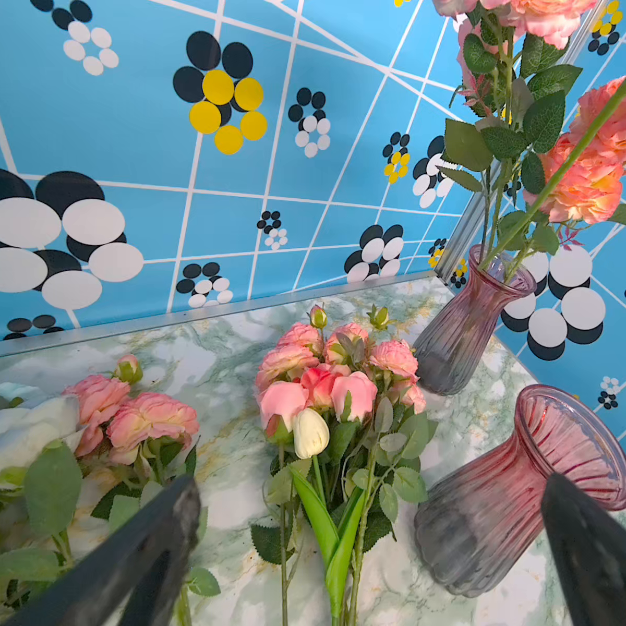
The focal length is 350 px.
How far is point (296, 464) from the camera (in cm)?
35.8
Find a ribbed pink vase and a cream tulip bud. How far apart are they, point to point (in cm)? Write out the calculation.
Ribbed pink vase: pixel (477, 522), depth ≈ 33.3 cm
Cream tulip bud: pixel (310, 424), depth ≈ 36.7 cm
Gap in the image plane ≈ 18.0 cm
Depth gap = 36.7 - 33.3 = 3.4 cm
Distance = √(gap in the image plane² + depth gap²) = √(18.0² + 3.4²) = 18.3 cm
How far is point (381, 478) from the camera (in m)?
0.374
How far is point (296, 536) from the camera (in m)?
0.332
